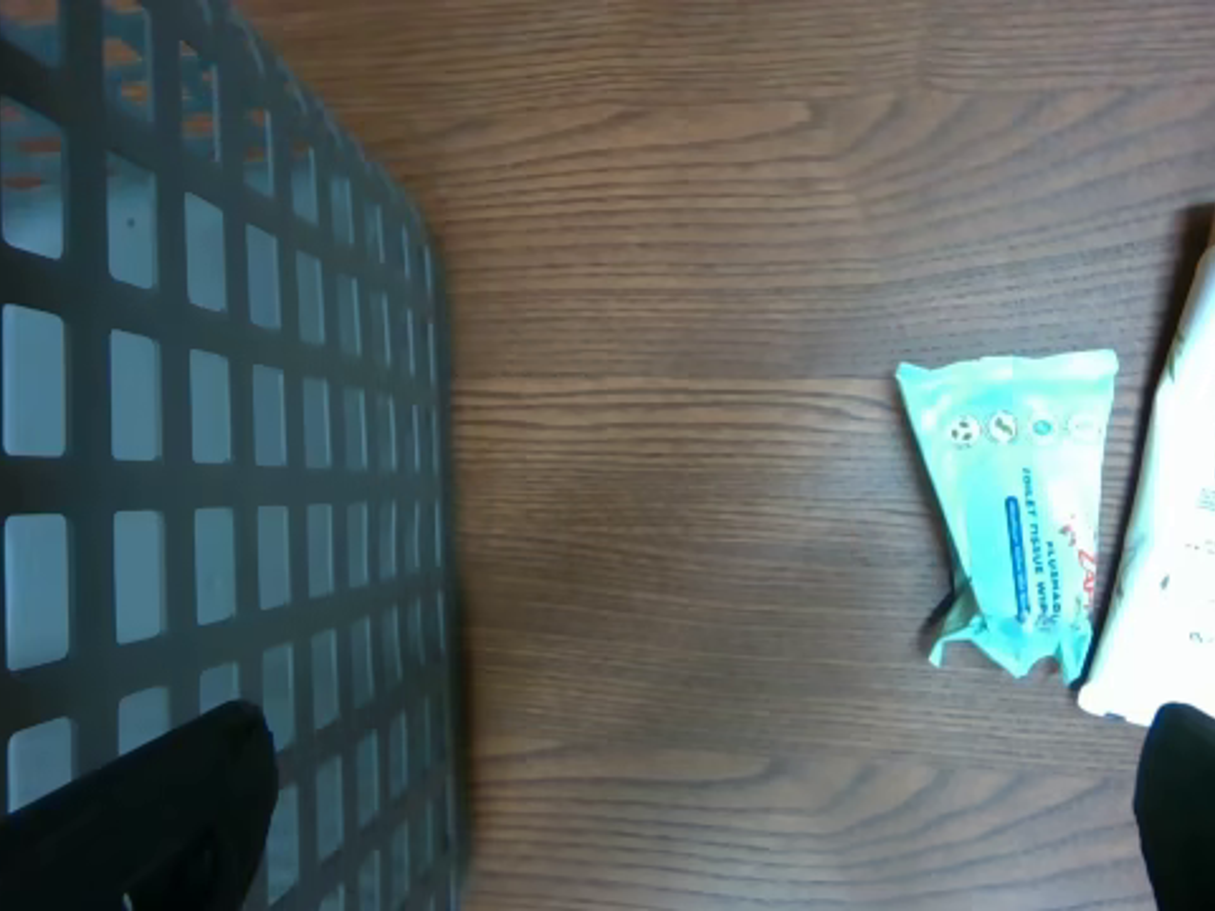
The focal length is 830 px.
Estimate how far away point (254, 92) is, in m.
0.219
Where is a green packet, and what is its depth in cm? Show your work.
Pixel: (1006, 413)
Edge pixels: (1005, 359), (1026, 672)
Apparent span = sqrt((1026 - 1005)**2 + (672 - 359)**2) = 314 px
Actual span ~ 12.5 cm
Depth = focal length * actual span / apparent span = 830 * 12.5 / 314 = 33.0 cm
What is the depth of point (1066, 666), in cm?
31.9
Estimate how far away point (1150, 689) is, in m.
0.314
